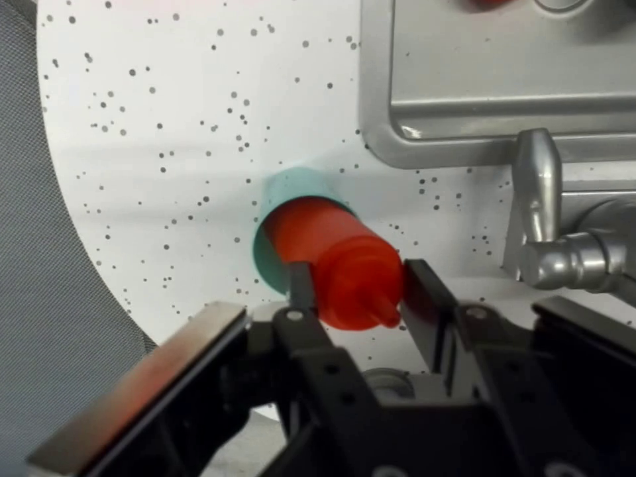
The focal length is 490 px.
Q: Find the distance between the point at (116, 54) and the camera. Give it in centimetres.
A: 23.2
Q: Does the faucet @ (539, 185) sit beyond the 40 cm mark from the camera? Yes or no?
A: no
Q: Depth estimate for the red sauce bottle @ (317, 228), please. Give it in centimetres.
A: 18.1
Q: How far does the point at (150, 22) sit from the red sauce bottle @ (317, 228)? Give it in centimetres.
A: 13.7
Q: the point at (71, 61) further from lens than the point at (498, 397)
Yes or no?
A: yes
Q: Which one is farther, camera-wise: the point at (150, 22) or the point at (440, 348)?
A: point at (150, 22)
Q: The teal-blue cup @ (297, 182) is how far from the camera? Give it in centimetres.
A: 23.5
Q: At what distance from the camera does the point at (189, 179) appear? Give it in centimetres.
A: 25.6
